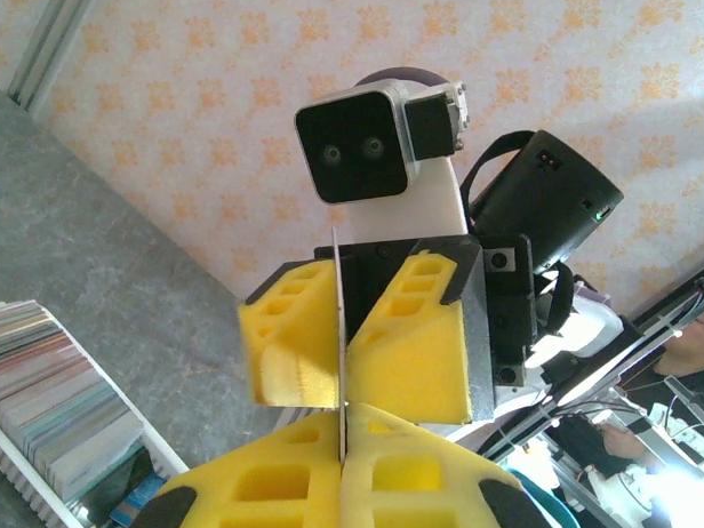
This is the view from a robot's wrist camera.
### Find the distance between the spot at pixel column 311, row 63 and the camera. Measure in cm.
69.2 cm.

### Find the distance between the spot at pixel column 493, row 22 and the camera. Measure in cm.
63.4 cm.

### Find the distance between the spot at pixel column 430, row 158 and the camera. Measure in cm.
17.3 cm.

